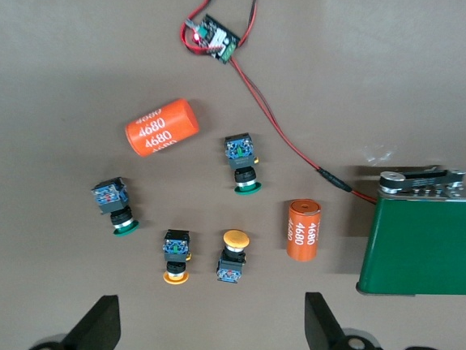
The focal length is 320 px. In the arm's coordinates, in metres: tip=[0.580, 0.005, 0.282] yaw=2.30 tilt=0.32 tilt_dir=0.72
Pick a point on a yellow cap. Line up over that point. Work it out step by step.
Yellow cap: pixel (236, 239)
Going straight down, the gripper lands at: (225, 149)
Gap right in the image ~ 0.010 m
Gap up in the image ~ -0.139 m
Image right, in the arm's axes = (cos(yaw), sin(yaw)) = (cos(2.30), sin(2.30)) = (-0.666, 0.746)
Image up, in the arm's axes = (-sin(yaw), cos(yaw)) = (-0.746, -0.666)
Move = gap right * image right + gap up * image up = 0.010 * (-0.666, 0.746) + (-0.139) * (-0.746, -0.666) = (0.097, 0.100) m
New position = tip + move = (0.580, 0.005) + (0.097, 0.100) = (0.677, 0.105) m
Length of the move = sqrt(0.097**2 + 0.100**2) = 0.139 m
Lined up before moving (within 0.02 m)? 0.139 >= 0.02, so no
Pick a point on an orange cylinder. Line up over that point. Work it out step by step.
Orange cylinder: pixel (173, 123)
Going straight down, the gripper lands at: (225, 149)
Gap right in the image ~ -0.063 m
Gap up in the image ~ 0.039 m
Image right, in the arm's axes = (cos(yaw), sin(yaw)) = (cos(2.30), sin(2.30)) = (-0.666, 0.746)
Image up, in the arm's axes = (-sin(yaw), cos(yaw)) = (-0.746, -0.666)
Move = gap right * image right + gap up * image up = -0.063 * (-0.666, 0.746) + 0.039 * (-0.746, -0.666) = (0.013, -0.073) m
New position = tip + move = (0.580, 0.005) + (0.013, -0.073) = (0.593, -0.068) m
Length of the move = sqrt(0.013**2 + (-0.073)**2) = 0.074 m
Lined up before moving (within 0.02 m)? 0.074 >= 0.02, so no
